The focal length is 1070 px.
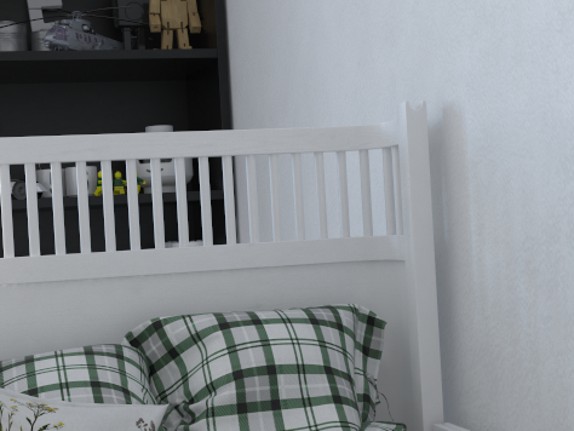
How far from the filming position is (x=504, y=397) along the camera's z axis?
1.21 meters

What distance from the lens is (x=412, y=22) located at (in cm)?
140

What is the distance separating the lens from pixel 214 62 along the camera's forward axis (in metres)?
2.31

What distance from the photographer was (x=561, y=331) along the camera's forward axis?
109 centimetres

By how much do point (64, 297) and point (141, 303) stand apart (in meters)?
0.09

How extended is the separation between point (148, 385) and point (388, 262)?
36cm

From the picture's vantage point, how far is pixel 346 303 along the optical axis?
1.41 metres

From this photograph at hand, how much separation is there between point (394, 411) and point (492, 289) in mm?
256

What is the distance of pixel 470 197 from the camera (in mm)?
1267

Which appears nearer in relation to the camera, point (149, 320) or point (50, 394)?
point (50, 394)

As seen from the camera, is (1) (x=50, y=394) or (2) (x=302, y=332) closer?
(1) (x=50, y=394)

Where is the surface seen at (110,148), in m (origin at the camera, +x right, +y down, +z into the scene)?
(-0.22, -0.08, 1.32)

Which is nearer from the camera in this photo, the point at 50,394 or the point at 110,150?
the point at 50,394

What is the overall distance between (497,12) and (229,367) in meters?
0.49

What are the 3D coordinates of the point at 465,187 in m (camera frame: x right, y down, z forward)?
(0.21, -0.03, 1.28)

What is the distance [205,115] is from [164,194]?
268mm

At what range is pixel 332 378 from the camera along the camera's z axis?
4.00 ft

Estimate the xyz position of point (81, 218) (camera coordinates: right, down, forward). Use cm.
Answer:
(-25, 0, 131)

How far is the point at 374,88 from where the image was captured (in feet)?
5.02

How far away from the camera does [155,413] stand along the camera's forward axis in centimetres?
111

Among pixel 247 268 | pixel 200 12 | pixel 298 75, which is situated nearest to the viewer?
pixel 247 268

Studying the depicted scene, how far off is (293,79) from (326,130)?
50 cm

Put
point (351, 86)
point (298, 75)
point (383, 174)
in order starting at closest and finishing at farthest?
point (383, 174) < point (351, 86) < point (298, 75)
